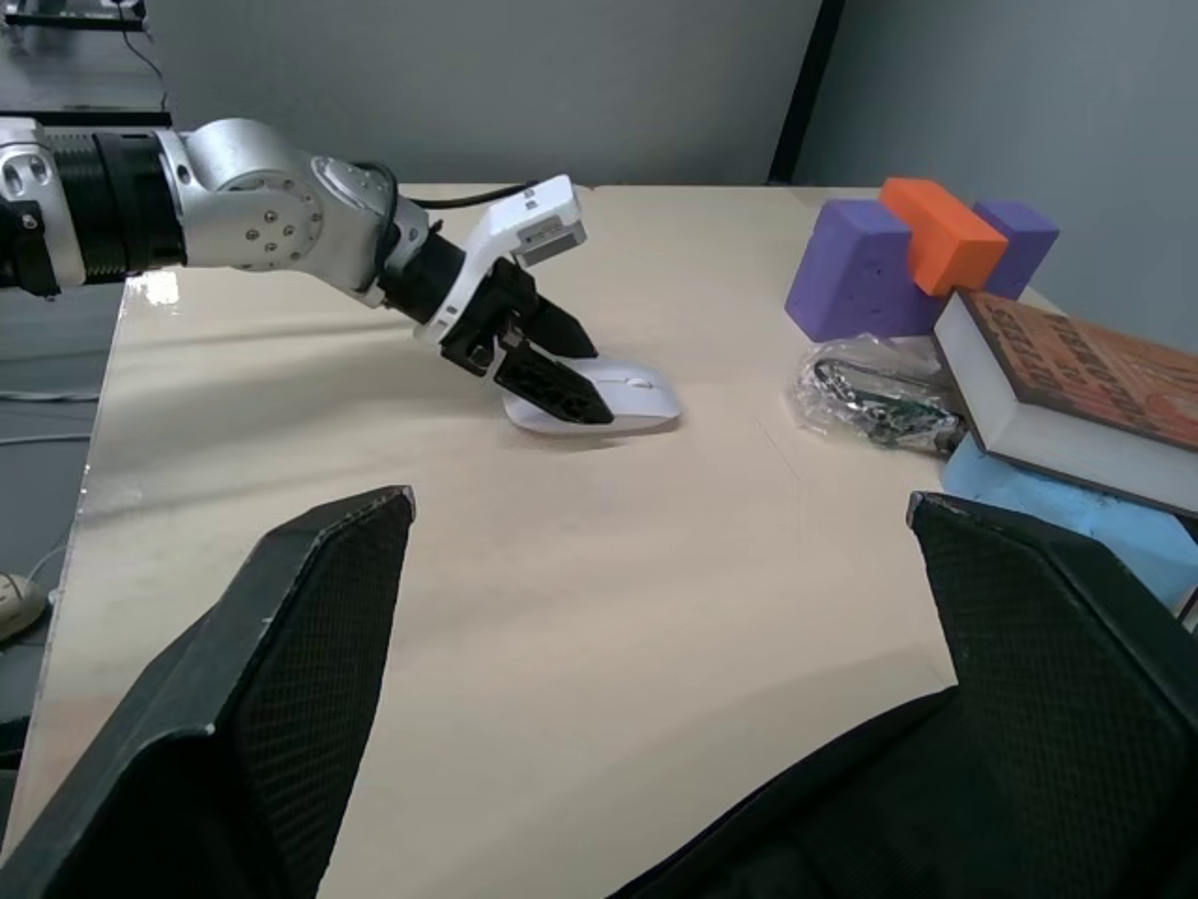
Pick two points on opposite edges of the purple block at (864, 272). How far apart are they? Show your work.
Actual size ≈ 10.0 cm
Edges: (864, 201), (864, 332)
Apparent size = 332 - 201 = 131 px
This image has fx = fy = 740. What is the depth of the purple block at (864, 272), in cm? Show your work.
Distance from the camera = focal length · actual size / apparent size = 740 · 10.0 / 131 = 56.5 cm
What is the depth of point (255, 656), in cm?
6.1
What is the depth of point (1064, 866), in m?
0.068
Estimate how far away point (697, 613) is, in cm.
35.4
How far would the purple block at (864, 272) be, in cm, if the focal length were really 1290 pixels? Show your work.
Distance from the camera = focal length · actual size / apparent size = 1290 · 10.0 / 131 = 98.5 cm
